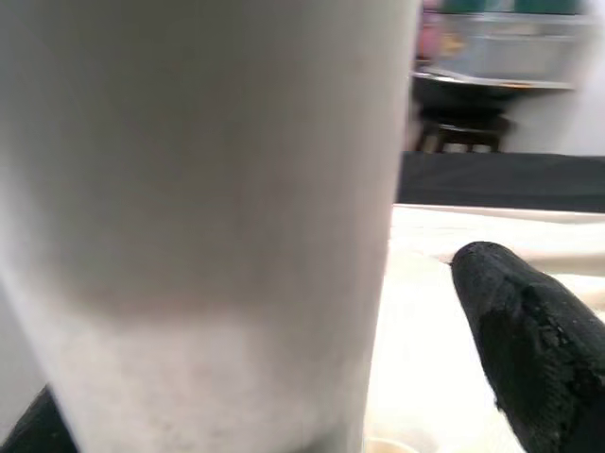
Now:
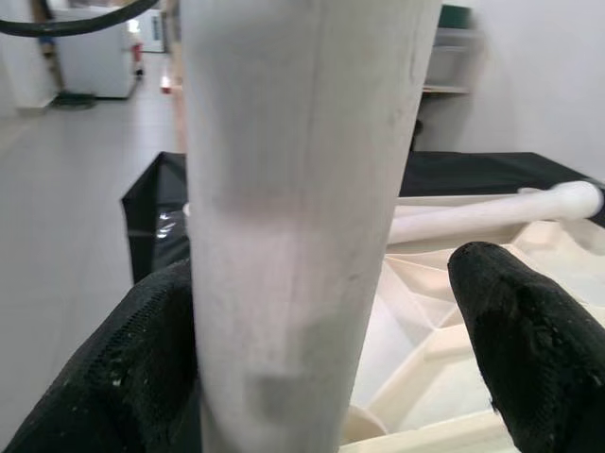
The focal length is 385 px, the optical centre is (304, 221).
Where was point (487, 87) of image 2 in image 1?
[600, 79]
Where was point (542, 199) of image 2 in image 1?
out of view
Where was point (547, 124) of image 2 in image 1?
out of view
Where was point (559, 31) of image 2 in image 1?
out of view
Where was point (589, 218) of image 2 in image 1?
out of view
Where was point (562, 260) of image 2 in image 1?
out of view
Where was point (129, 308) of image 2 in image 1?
on the gripper
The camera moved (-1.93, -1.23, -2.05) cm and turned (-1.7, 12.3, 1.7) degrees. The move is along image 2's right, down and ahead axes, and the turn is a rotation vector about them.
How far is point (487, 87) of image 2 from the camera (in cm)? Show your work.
In image 1: (600, 79)
Lens distortion: small
Without the rotation = (600, 79) rotated by (1.7, -12.3, -1.7) degrees = (484, 78)
Shift in y = 78 − 87 = -9 px, too small to triangulate
Estimated depth ≈ 92.0 cm
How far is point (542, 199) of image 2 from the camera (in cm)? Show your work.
In image 1: out of view, so can't triangulate
Estimated depth ≈ 44.9 cm
